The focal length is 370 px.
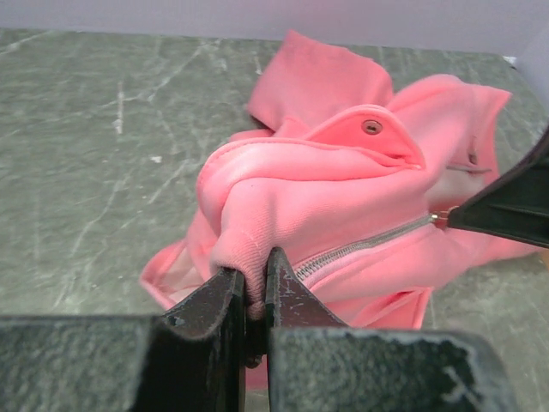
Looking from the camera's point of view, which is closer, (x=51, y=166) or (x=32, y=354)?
(x=32, y=354)

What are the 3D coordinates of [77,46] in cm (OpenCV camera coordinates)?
(-30.5, -24.7, 57.4)

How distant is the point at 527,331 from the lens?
0.464 metres

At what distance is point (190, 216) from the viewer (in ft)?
1.488

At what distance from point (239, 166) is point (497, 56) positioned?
36.08 inches

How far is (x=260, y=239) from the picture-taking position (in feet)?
0.428

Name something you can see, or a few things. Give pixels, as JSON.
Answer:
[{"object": "zipper", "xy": [361, 242]}, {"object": "round metal snap", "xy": [372, 127]}]

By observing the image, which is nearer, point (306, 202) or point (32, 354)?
point (32, 354)

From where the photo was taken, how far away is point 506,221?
11.28 inches

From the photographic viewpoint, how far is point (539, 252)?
540 millimetres

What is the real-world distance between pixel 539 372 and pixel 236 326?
0.521m

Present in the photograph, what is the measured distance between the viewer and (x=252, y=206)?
0.143 meters

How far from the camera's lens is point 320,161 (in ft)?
0.589

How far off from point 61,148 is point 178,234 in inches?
7.55

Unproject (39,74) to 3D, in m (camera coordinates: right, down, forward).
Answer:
(-0.336, -0.188, 0.528)

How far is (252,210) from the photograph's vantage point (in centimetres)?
14.1

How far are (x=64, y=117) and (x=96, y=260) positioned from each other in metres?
0.219

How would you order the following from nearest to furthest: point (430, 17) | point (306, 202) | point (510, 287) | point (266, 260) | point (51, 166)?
1. point (266, 260)
2. point (306, 202)
3. point (51, 166)
4. point (510, 287)
5. point (430, 17)
